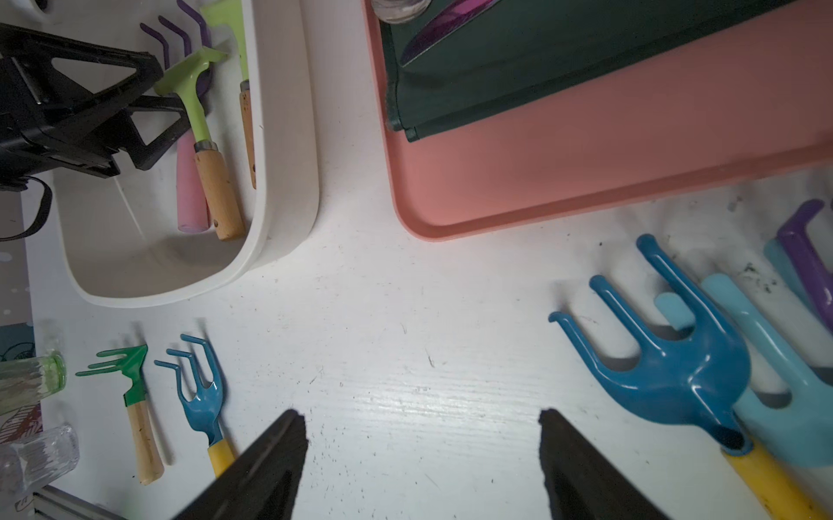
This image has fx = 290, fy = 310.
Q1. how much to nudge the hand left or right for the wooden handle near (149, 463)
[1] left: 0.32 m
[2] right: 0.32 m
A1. 1

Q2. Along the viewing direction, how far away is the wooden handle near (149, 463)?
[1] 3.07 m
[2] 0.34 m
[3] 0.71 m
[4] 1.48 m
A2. 2

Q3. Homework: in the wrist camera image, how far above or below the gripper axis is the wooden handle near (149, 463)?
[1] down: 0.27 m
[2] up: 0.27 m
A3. 1

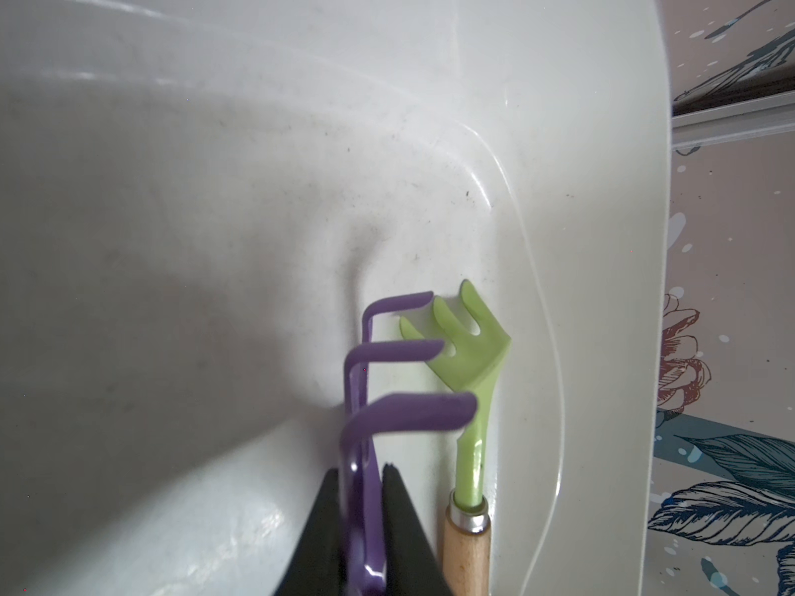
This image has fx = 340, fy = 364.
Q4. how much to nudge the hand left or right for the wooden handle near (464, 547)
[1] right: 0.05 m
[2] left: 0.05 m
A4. 1

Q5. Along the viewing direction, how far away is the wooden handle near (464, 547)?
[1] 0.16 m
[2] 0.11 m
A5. 1

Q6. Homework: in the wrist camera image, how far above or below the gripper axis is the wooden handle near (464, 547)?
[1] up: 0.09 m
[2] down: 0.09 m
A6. 2

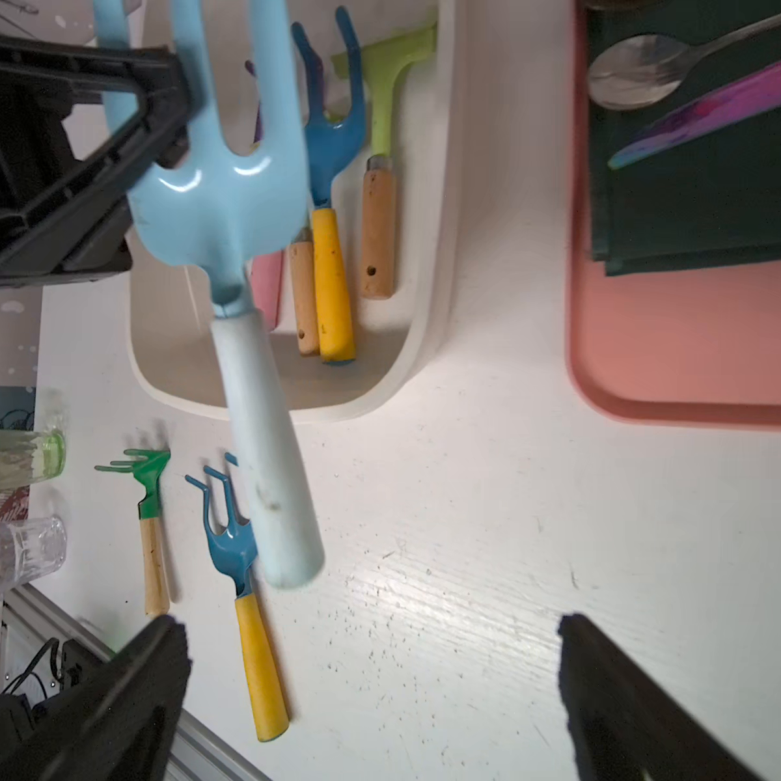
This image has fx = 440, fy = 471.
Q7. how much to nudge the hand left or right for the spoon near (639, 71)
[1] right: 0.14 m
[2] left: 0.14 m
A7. 1

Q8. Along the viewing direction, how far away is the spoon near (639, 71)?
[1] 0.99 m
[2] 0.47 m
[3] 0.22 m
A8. 3

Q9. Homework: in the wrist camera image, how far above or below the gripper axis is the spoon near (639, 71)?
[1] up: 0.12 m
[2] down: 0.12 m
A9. 1

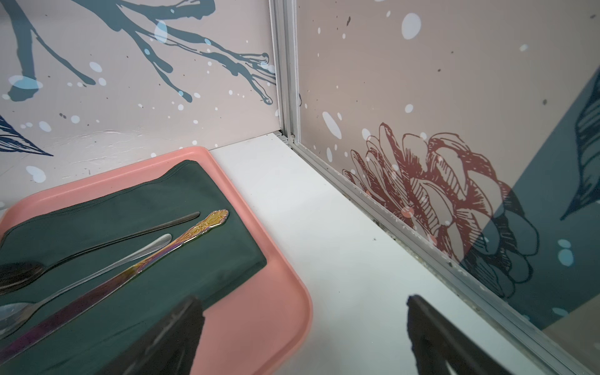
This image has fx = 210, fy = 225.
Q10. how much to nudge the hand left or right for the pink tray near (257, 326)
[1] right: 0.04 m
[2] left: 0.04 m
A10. 2

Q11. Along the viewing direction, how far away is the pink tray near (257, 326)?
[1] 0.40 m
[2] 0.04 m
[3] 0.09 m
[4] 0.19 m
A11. 4

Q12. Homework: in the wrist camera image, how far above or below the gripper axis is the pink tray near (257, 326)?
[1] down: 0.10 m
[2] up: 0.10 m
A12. 1

